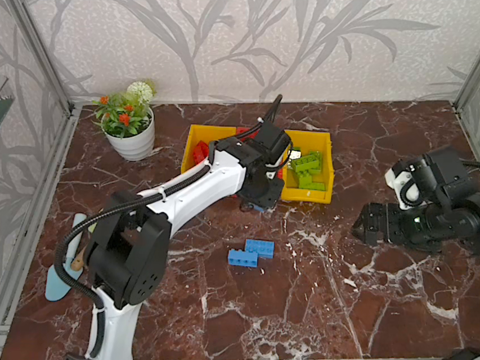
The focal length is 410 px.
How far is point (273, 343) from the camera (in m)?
0.814
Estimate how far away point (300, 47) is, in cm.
113.2
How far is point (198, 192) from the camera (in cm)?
58.4
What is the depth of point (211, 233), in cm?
96.8
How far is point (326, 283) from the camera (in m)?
0.894
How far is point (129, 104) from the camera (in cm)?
102.1
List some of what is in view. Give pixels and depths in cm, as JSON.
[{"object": "green lego brick", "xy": [307, 166], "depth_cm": 104.1}, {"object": "green lego brick", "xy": [305, 182], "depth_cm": 102.4}, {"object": "potted plant white pot", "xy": [138, 147], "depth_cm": 104.9}]
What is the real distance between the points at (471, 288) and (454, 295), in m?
0.046
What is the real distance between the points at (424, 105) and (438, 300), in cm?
59.3
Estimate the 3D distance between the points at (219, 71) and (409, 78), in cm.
55.9
